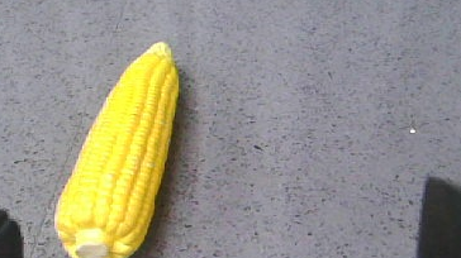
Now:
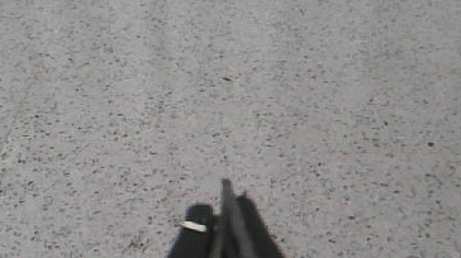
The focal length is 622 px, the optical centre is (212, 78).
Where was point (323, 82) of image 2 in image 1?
[350, 155]
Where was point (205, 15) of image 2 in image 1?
[237, 76]
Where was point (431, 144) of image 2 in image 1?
hidden
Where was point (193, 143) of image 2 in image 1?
[225, 217]
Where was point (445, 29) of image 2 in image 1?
out of view
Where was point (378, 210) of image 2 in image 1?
out of view
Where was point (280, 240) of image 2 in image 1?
out of view
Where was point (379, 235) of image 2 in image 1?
out of view
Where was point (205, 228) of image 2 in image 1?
on the gripper
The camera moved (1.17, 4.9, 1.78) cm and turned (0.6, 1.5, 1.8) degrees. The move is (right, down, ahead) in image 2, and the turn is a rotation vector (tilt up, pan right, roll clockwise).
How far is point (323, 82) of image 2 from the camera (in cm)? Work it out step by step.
Same point in image 1: (350, 155)
Lens distortion: small
Without the rotation = (350, 155) rotated by (-0.6, -1.5, -1.8) degrees = (336, 157)
Shift in y = 157 − 82 = 75 px
Pixels from centre = 157 − 78 = 79 px
Depth = (focal length × move down − pixels from centre × move ahead) / shift = (622 × 4.9 − 79 × 1.78) / 75 = (3047.8 − 140.62) / 75 = 2907.18 / 75 = 38.8 cm
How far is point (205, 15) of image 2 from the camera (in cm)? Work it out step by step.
Same point in image 1: (237, 76)
Lens distortion: small
Without the rotation = (237, 76) rotated by (-0.6, -1.5, -1.8) degrees = (221, 82)
Shift in y = 82 − 15 = 67 px
Pixels from centre = 82 − 78 = 4 px
Depth = (focal length × move down − pixels from centre × move ahead) / shift = (622 × 4.9 − 4 × 1.78) / 67 = (3047.8 − 7.12) / 67 = 3040.68 / 67 = 45.4 cm
